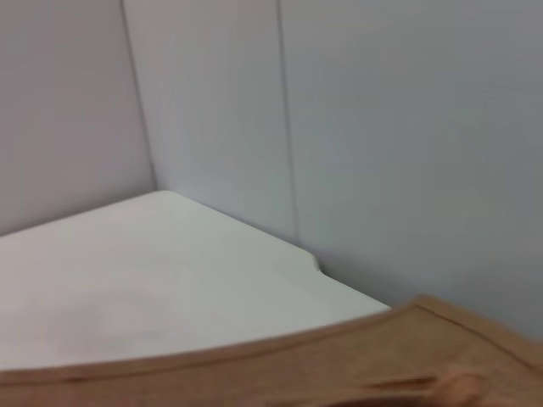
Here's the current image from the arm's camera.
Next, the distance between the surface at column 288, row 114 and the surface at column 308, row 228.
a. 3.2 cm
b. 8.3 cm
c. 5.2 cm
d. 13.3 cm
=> d. 13.3 cm
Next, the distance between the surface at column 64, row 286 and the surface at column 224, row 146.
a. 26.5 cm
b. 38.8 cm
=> a. 26.5 cm
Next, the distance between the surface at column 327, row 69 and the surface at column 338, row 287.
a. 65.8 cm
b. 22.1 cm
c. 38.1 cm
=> b. 22.1 cm
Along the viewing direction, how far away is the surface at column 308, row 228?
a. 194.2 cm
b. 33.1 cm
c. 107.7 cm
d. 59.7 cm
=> d. 59.7 cm
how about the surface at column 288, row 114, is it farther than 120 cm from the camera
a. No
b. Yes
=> a. No
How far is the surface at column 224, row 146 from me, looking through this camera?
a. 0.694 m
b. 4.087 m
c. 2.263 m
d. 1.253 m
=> a. 0.694 m
